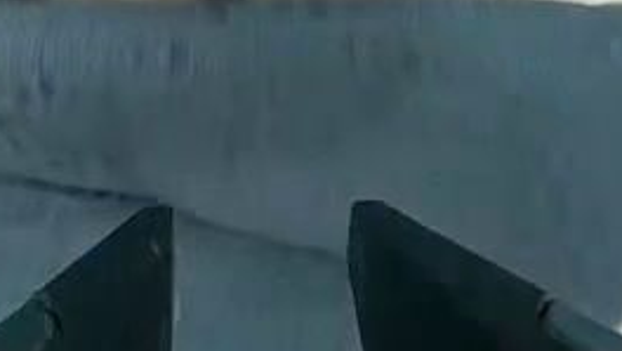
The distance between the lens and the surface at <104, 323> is 6.8 cm.
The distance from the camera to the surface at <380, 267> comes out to 9.5 cm.
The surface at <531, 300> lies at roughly 7.9 cm from the camera.
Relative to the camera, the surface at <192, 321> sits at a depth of 16.6 cm.
